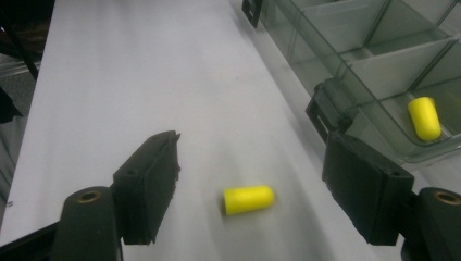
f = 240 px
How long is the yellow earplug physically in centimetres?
2.5
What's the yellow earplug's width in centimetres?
1.2
